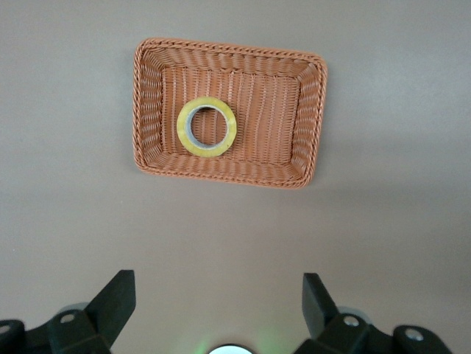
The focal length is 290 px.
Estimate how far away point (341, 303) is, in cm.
66.3
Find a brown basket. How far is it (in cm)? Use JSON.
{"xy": [272, 88], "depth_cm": 56.4}
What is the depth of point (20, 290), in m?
0.684
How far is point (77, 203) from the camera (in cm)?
63.2
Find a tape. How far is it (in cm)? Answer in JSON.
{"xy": [203, 150], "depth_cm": 55.3}
